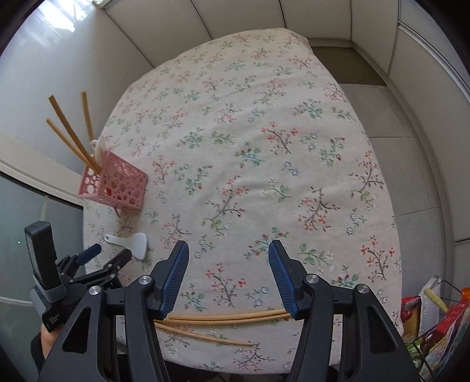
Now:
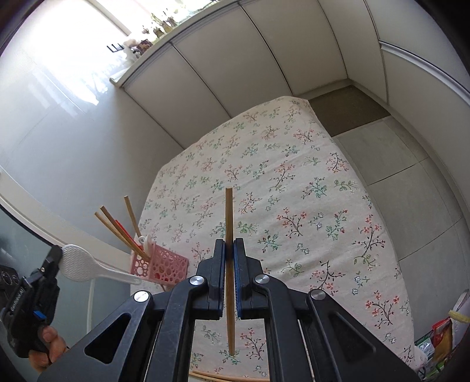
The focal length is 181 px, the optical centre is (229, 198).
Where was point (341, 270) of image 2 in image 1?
[336, 202]
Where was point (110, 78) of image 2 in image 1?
[93, 1]
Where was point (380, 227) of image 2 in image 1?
[378, 167]
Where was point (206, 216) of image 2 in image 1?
[174, 126]
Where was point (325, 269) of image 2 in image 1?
[317, 197]
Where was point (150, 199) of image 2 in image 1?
[113, 115]
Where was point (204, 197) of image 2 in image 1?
[175, 108]
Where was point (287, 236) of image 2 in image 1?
[272, 151]
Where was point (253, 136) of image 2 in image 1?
[241, 54]
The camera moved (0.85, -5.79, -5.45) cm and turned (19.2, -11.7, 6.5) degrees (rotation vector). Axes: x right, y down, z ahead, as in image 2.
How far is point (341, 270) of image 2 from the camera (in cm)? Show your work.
Same point in image 1: (336, 202)
Lens distortion: too large to triangulate
Depth ≈ 21.1 cm
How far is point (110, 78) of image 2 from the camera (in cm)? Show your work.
Same point in image 1: (93, 1)
Lens distortion: too large to triangulate
Depth ≈ 70.6 cm
